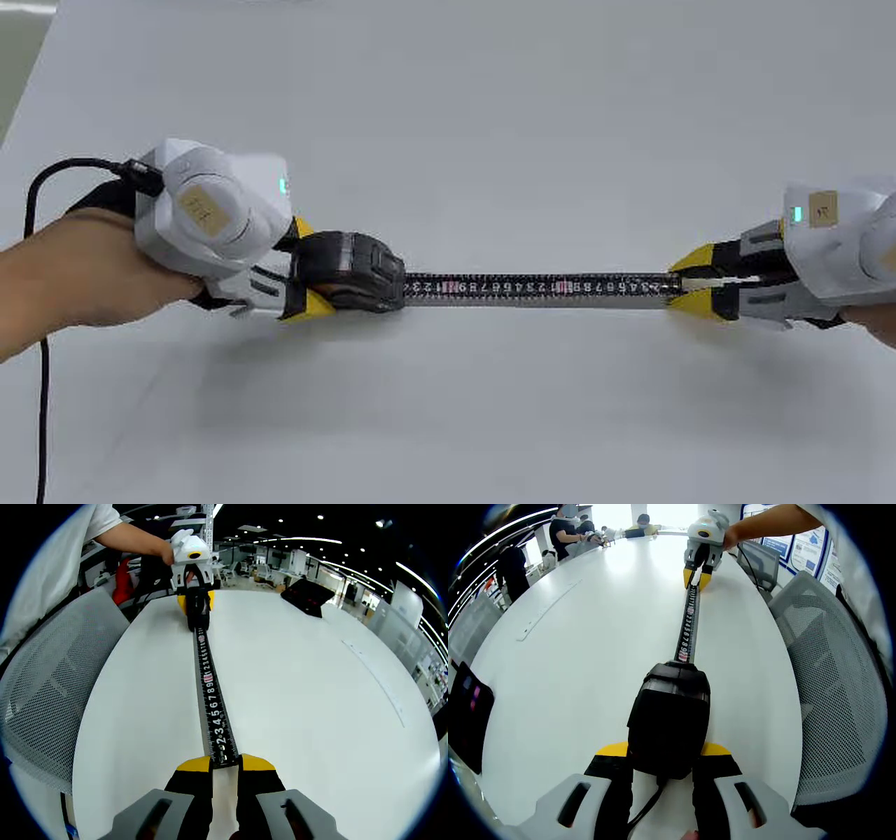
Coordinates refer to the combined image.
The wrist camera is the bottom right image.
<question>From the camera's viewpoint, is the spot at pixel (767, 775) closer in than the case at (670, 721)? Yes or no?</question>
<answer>no</answer>
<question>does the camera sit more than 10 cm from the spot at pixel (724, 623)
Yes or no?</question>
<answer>yes</answer>
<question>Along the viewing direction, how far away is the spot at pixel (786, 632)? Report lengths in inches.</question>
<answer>9.9 in</answer>
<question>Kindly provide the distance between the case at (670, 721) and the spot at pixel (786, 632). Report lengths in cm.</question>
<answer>34.9 cm</answer>
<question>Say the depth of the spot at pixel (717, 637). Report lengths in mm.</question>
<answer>222 mm</answer>
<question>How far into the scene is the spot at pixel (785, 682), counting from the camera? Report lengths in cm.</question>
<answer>18.1 cm</answer>
